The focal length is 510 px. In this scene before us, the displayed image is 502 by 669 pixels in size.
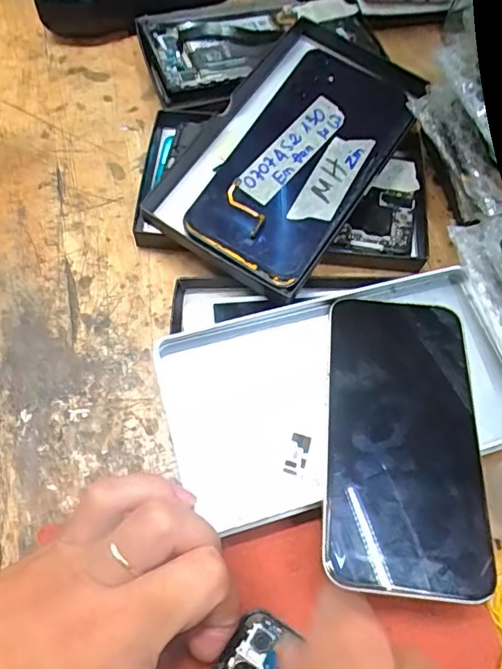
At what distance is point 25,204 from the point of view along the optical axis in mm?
329

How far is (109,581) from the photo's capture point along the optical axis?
0.642 feet

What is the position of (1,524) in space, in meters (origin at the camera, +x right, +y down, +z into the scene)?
(-0.123, 0.094, 0.254)

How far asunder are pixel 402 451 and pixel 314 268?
0.114 meters

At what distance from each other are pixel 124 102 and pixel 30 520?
0.893 feet

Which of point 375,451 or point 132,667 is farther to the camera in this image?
point 375,451

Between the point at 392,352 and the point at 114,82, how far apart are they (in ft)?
0.886

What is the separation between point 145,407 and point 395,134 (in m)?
0.218

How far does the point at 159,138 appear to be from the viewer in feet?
1.127

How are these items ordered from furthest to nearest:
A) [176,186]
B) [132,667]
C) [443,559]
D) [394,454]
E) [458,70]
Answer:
[176,186] → [458,70] → [394,454] → [443,559] → [132,667]

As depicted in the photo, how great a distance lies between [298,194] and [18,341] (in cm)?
18.1

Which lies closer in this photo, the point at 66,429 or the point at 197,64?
the point at 66,429

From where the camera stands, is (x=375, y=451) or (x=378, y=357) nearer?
(x=375, y=451)

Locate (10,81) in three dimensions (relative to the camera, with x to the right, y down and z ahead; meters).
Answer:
(-0.172, -0.181, 0.366)

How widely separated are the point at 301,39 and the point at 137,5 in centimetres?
11.3

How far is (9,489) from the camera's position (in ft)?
0.852

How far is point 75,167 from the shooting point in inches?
13.33

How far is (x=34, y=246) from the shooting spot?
0.317 m

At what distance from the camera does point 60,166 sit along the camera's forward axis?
0.338 m

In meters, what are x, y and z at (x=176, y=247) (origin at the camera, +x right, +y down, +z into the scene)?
(-0.046, -0.053, 0.314)

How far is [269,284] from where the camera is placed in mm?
285

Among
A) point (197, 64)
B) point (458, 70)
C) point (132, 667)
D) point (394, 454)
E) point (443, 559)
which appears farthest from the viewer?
point (197, 64)

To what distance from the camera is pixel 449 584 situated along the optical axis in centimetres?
20.5
